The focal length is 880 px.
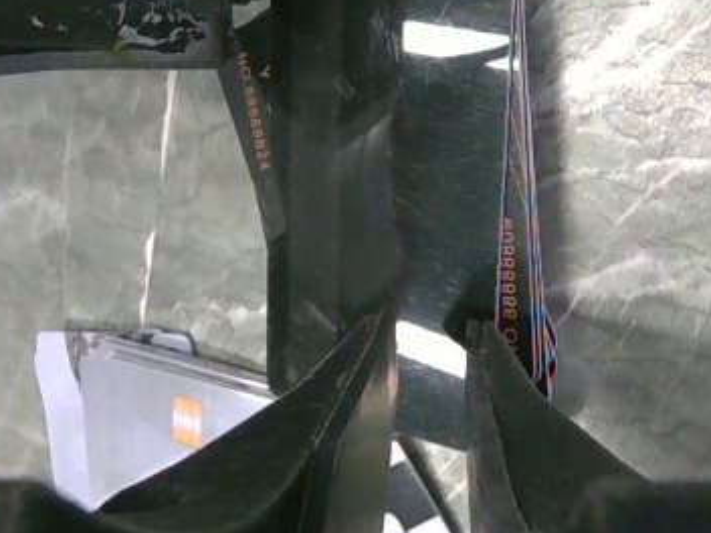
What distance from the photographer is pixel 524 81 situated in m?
0.145

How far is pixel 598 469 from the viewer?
3.24 inches

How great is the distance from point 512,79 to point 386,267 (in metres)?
0.043

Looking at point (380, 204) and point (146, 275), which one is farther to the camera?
point (146, 275)

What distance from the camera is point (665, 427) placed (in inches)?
5.70

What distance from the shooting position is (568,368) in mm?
155

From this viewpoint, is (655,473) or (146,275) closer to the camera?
(655,473)

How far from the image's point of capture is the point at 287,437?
3.71 inches

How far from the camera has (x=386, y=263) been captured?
0.165m

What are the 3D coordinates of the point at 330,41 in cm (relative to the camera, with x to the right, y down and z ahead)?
(-0.4, -4.3, 16.7)

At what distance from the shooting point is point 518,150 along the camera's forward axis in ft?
0.480

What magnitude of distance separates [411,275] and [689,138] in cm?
5.6

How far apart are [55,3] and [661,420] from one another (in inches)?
4.85

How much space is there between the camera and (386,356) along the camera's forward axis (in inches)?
5.38

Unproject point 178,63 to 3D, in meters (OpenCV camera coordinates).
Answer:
(-0.031, -0.036, 0.157)

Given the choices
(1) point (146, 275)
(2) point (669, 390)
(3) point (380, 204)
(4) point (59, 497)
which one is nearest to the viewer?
(4) point (59, 497)

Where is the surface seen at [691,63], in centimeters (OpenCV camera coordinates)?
(5.4, -3.2, 13.3)

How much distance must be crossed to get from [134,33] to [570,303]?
89mm

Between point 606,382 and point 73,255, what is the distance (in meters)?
0.150

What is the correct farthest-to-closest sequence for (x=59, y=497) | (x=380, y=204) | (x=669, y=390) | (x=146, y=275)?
(x=146, y=275) → (x=380, y=204) → (x=669, y=390) → (x=59, y=497)

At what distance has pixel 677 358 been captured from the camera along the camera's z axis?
142 mm

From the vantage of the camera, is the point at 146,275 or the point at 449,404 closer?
the point at 449,404
